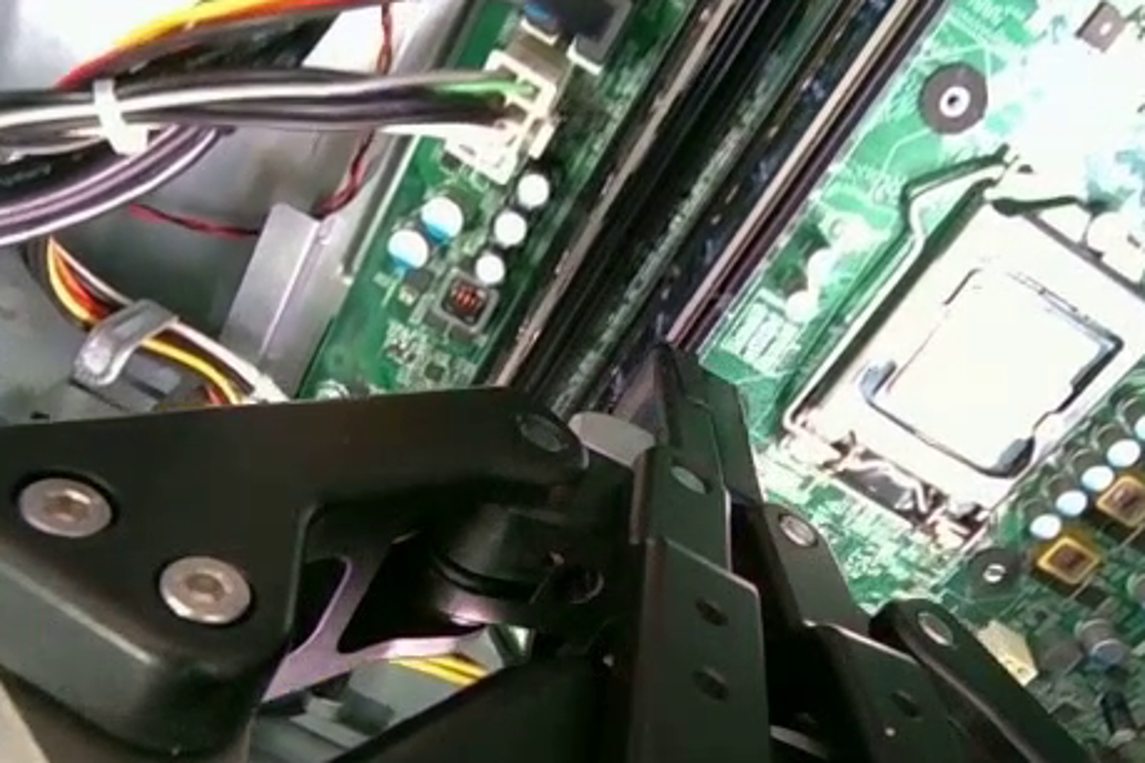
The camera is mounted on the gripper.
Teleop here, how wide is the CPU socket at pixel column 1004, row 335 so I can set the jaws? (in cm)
6.6 cm.
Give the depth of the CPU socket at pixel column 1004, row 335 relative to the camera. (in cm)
19.2 cm.
